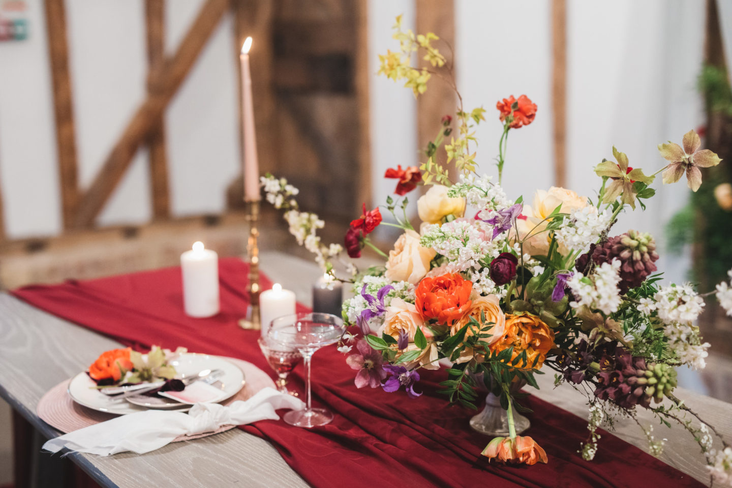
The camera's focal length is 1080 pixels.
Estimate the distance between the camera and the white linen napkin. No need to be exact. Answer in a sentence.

It's 138 cm away.

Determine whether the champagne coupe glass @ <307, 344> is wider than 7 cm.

Yep.

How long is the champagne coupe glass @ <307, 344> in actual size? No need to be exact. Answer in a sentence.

I'd guess 15 cm.

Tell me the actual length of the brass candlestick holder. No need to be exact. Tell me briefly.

21 cm, roughly.

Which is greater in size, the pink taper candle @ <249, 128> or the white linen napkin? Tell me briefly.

The white linen napkin.

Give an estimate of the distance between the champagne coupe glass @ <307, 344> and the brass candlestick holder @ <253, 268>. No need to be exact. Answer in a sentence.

That's roughly 43 cm.

